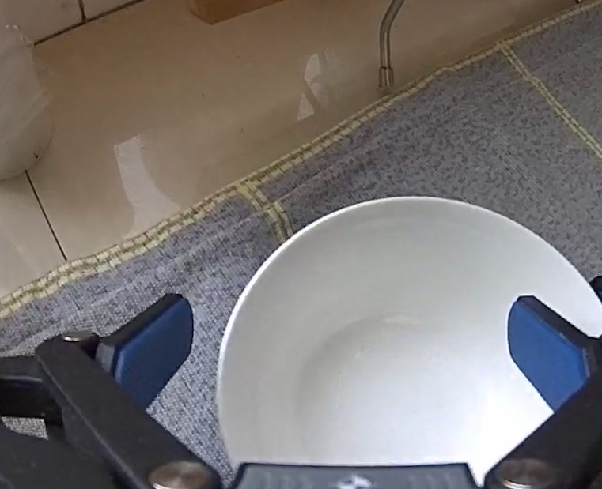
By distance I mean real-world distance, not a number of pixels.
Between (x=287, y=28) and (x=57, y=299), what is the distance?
0.548 feet

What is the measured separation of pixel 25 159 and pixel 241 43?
0.374 feet

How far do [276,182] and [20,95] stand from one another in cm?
10.6

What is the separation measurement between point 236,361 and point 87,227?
0.103m

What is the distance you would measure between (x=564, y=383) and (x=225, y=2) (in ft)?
0.532

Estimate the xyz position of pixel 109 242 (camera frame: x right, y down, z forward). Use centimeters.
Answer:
(-7.2, 0.1, 21.6)

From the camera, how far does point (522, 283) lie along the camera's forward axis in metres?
0.164

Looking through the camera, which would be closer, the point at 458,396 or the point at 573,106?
the point at 458,396

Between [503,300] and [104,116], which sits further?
[104,116]

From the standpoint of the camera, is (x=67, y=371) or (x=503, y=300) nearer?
(x=67, y=371)

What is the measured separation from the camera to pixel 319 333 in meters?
0.167

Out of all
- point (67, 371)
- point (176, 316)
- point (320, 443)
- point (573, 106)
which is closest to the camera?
point (67, 371)

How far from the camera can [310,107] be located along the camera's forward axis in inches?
9.91

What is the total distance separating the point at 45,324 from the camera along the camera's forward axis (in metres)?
0.194

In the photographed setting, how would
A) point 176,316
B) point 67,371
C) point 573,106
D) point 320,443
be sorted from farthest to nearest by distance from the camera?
point 573,106
point 320,443
point 176,316
point 67,371

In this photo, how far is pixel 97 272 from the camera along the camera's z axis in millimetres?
206

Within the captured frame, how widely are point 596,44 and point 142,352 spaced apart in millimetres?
294

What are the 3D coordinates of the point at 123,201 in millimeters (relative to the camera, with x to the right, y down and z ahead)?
(-70, -15, 224)

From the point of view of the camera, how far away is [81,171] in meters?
0.229

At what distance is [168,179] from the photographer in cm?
23.0

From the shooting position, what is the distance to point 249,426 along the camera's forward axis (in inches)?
5.69

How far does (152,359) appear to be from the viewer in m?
0.124

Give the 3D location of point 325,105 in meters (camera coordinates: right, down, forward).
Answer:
(0.010, -0.061, 0.253)
